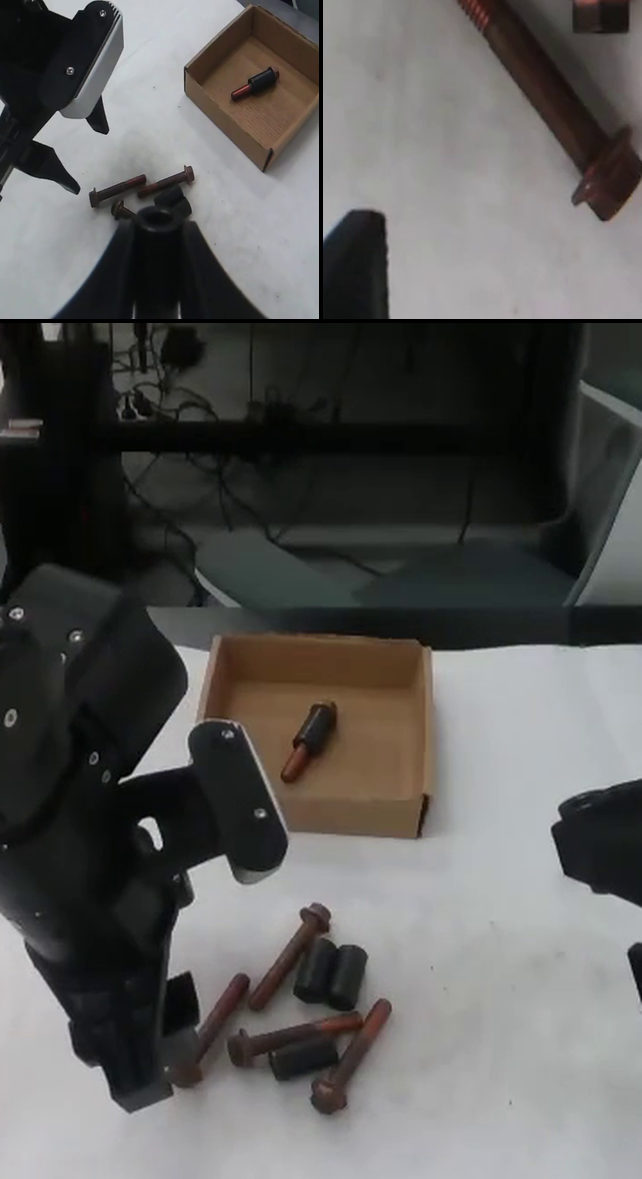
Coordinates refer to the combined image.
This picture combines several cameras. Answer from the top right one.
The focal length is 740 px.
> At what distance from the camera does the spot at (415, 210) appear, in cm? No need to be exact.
19 centimeters
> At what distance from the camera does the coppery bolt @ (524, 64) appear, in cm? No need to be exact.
17 centimeters
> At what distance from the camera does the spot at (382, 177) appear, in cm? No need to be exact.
19 centimeters
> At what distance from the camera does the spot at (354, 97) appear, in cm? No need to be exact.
18 centimeters
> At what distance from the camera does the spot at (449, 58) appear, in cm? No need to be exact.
18 centimeters
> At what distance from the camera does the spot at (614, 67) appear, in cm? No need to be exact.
18 centimeters
